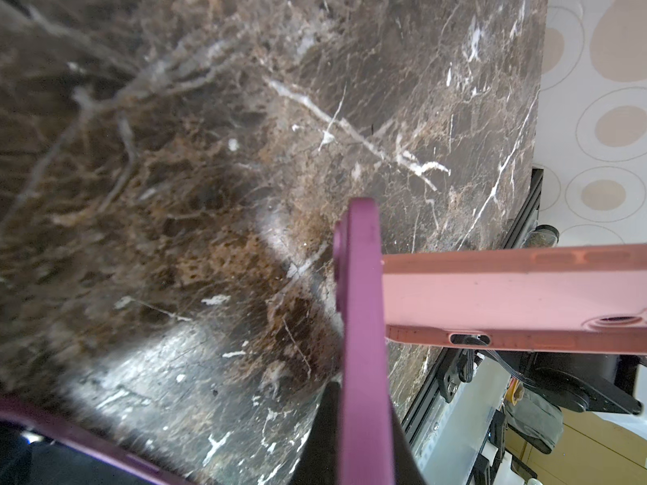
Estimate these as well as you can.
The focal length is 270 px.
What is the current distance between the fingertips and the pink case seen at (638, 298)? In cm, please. 11.0
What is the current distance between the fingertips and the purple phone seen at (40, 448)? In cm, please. 8.9
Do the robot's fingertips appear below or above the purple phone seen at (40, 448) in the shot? above
